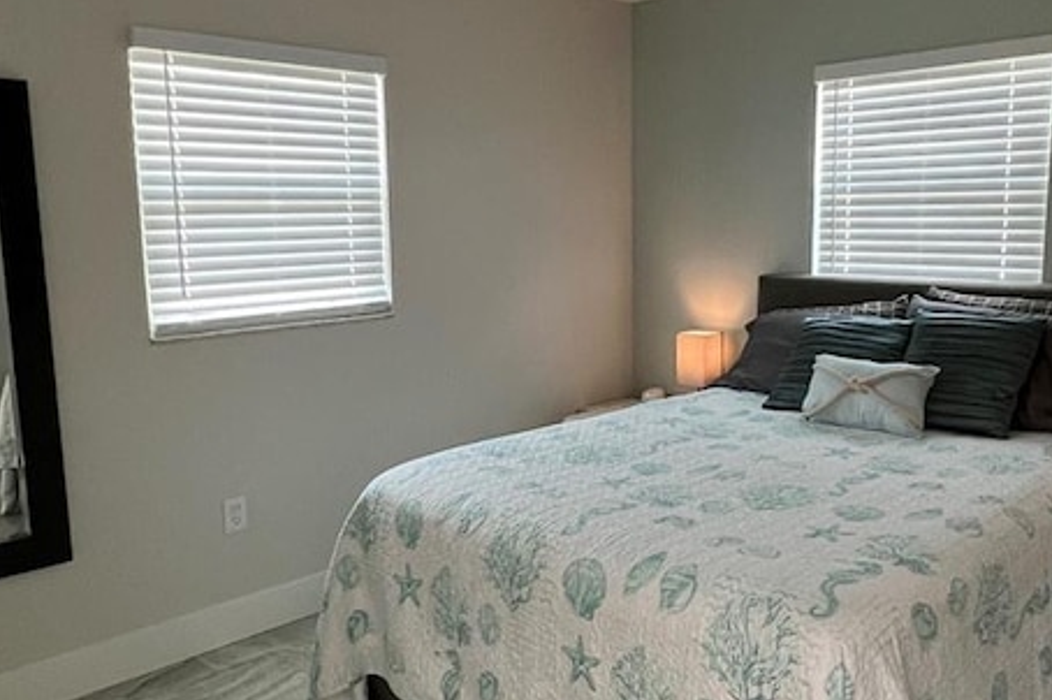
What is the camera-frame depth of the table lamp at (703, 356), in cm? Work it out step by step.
Edge pixels: (700, 329), (700, 390)
Physical span across the view ~ 27.1 cm
Span in pixels = 390 - 329 = 61 px
Focal length ~ 910 px
Distance from the camera = focal length * physical span / span in pixels = 910 * 27.1 / 61 = 404.3 cm
